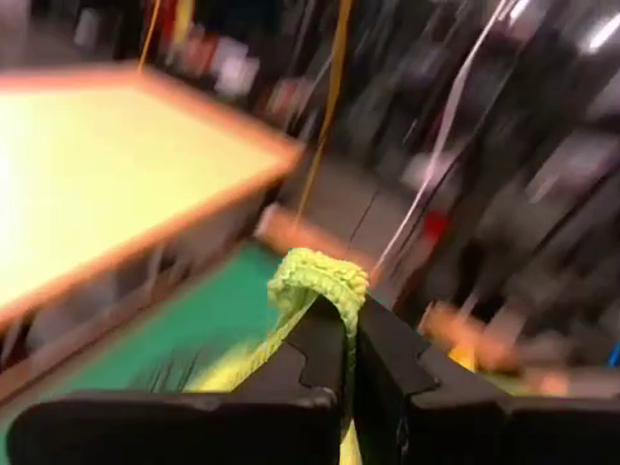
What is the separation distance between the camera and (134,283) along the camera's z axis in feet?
2.382

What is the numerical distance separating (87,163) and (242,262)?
0.450 m

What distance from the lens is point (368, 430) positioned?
7.7 centimetres

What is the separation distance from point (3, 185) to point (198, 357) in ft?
1.768

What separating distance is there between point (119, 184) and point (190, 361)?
495 millimetres

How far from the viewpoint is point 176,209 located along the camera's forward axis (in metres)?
0.923

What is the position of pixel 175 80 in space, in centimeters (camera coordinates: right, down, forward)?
(-74.4, -83.4, 226.5)

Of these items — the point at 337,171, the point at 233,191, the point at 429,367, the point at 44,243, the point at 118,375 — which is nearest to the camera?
the point at 429,367

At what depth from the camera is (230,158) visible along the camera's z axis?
123.8 centimetres

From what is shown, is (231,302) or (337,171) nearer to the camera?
(231,302)

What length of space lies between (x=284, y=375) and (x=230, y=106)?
225.7cm

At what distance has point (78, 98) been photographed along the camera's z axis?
48.97 inches

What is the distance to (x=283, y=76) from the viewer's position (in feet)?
8.098

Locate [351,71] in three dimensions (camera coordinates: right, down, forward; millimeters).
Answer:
(301, -1170, 3062)

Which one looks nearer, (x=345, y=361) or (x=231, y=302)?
(x=345, y=361)

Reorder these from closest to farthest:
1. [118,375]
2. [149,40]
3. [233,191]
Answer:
1. [118,375]
2. [233,191]
3. [149,40]

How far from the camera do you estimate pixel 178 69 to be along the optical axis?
7.389ft

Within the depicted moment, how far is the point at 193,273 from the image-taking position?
30.71 inches

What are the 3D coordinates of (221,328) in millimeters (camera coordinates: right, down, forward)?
(-152, 165, 708)

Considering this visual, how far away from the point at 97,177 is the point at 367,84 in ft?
8.173

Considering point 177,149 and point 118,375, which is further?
point 177,149

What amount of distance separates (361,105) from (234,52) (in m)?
1.051

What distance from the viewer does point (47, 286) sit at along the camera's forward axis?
0.629m
